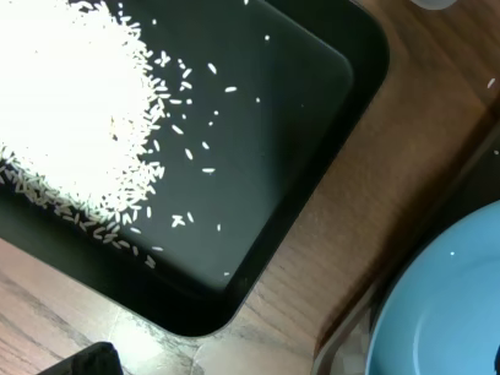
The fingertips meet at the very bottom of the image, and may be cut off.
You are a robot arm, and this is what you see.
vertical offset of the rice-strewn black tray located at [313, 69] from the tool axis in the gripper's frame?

Up 5.0 cm

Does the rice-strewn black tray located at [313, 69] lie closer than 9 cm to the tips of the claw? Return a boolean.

False

